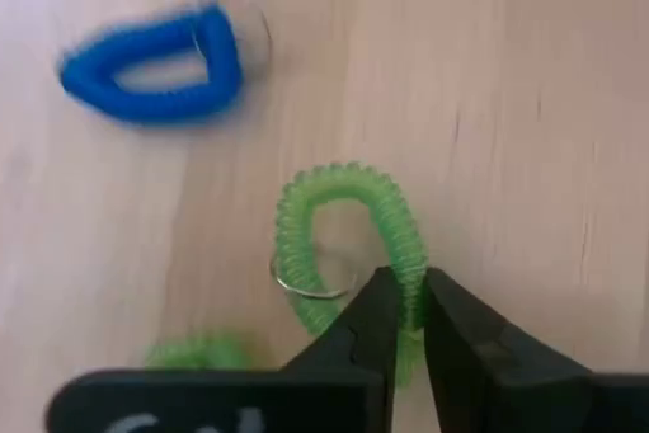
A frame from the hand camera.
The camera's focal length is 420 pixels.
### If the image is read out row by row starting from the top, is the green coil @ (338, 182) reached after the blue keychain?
Yes

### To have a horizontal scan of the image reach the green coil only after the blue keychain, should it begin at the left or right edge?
Left

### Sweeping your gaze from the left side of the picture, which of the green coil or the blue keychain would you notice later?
The green coil

